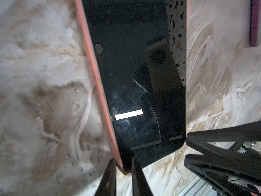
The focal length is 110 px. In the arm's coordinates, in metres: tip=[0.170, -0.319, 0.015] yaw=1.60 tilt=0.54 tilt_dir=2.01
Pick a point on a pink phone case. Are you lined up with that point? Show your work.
Pink phone case: pixel (99, 85)
Spot straight below the gripper: (123, 166)
Offset right in the image ≈ -0.017 m
Offset up in the image ≈ 0.066 m
Image right, in the arm's axes = (cos(yaw), sin(yaw)) = (cos(1.60), sin(1.60)) = (-0.029, 1.000)
Image up, in the arm's axes = (-sin(yaw), cos(yaw)) = (-1.000, -0.029)
Move = offset right × image right + offset up × image up = -0.017 × (-0.029, 1.000) + 0.066 × (-1.000, -0.029) = (-0.066, -0.019) m
New position = tip + move = (0.170, -0.319) + (-0.066, -0.019) = (0.104, -0.338) m
Distance to move = √((-0.066)² + (-0.019)²) = 0.069 m
Lined up (within 0.02 m)? 0.069 ≥ 0.02, so no
